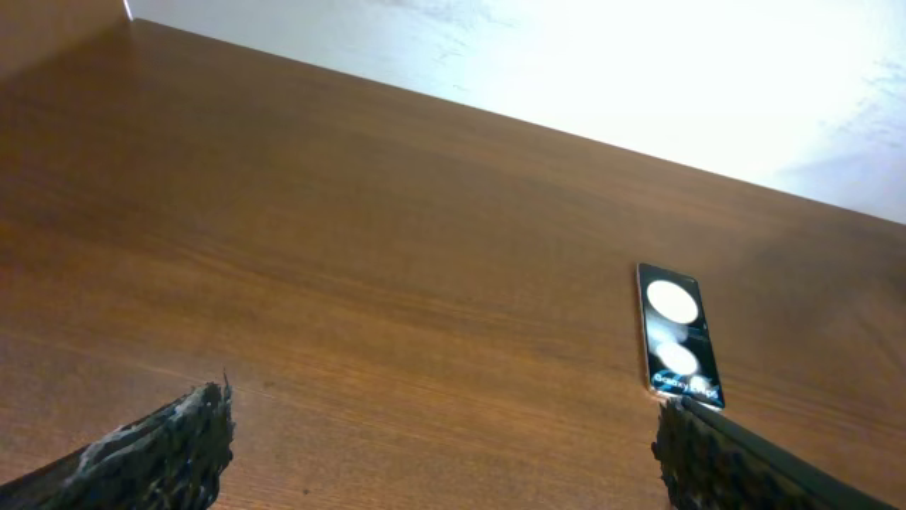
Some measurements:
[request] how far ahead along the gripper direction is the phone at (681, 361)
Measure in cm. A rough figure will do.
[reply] I'd say 28 cm.
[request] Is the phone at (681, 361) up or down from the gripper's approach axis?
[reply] Move the gripper down.
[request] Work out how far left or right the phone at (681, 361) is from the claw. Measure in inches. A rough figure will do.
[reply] Just about 9 in right.
